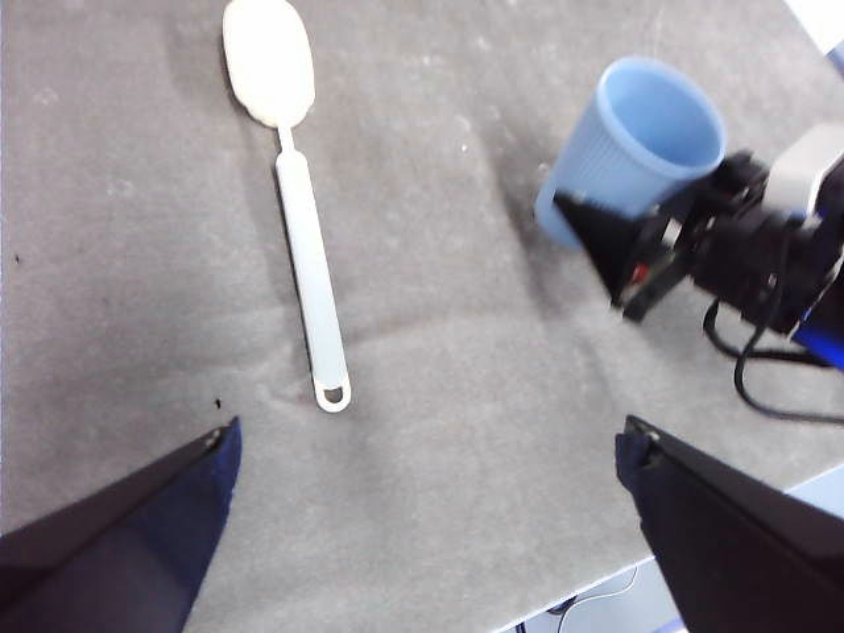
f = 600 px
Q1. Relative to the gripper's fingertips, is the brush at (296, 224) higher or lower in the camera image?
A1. higher

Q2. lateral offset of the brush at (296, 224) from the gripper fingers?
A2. 82 millimetres left

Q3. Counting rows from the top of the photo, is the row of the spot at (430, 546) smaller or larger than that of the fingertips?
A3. larger

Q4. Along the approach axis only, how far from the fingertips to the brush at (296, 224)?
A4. 242 millimetres

